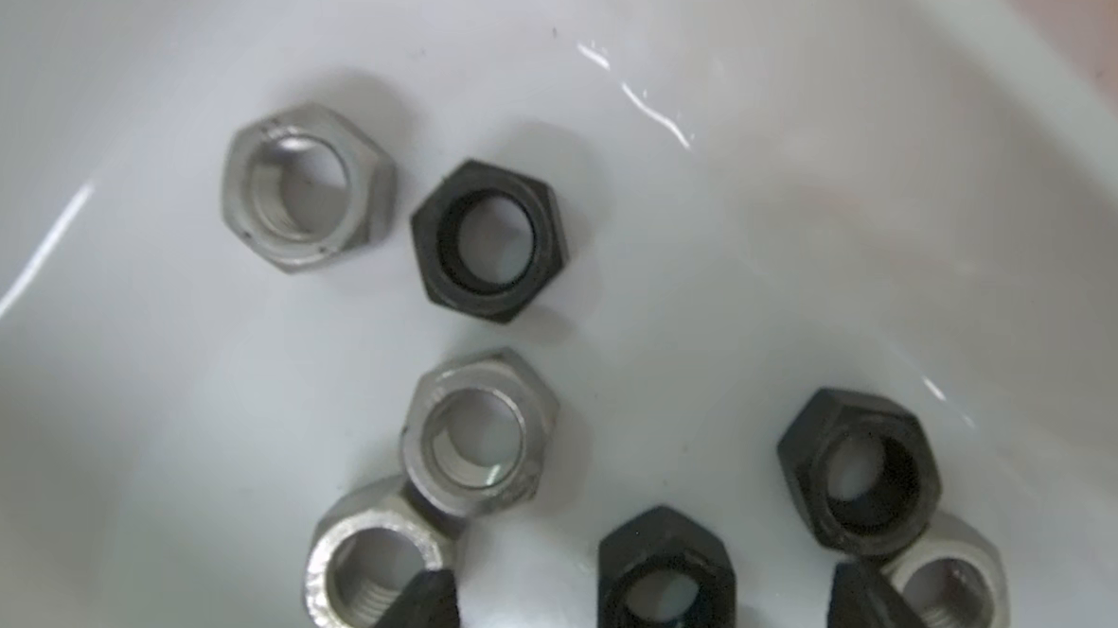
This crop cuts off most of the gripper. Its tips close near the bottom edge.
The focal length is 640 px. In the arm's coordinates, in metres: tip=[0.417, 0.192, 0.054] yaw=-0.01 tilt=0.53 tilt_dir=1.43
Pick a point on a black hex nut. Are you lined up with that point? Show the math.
Black hex nut: at (480, 183)
Spot straight below the gripper: (635, 563)
Gap right in the image ≈ -0.027 m
Gap up in the image ≈ 0.060 m
Image right, in the arm's axes = (cos(yaw), sin(yaw)) = (cos(-0.01), sin(-0.01)) = (1.000, -0.010)
Image up, in the arm's axes = (-sin(yaw), cos(yaw)) = (0.010, 1.000)
Move = gap right × image right + gap up × image up = -0.027 × (1.000, -0.010) + 0.060 × (0.010, 1.000) = (-0.026, 0.060) m
Target = tip + move = (0.417, 0.192) + (-0.026, 0.060) = (0.391, 0.252) m
Length of the move = √((-0.026)² + 0.060²) = 0.065 m
Lined up (within 0.02 m)? 0.065 ≥ 0.02, so no
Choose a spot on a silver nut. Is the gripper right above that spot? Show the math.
Silver nut: at (297, 218)
Spot straight below the gripper: (635, 563)
Gap right in the image ≈ -0.059 m
Gap up in the image ≈ 0.054 m
Image right, in the arm's axes = (cos(yaw), sin(yaw)) = (cos(-0.01), sin(-0.01)) = (1.000, -0.010)
Image up, in the arm's axes = (-sin(yaw), cos(yaw)) = (0.010, 1.000)
Move = gap right × image right + gap up × image up = -0.059 × (1.000, -0.010) + 0.054 × (0.010, 1.000) = (-0.058, 0.055) m
Target = tip + move = (0.417, 0.192) + (-0.058, 0.055) = (0.359, 0.247) m
Length of the move = √((-0.058)² + 0.055²) = 0.080 m
Lined up (within 0.02 m)? 0.080 ≥ 0.02, so no
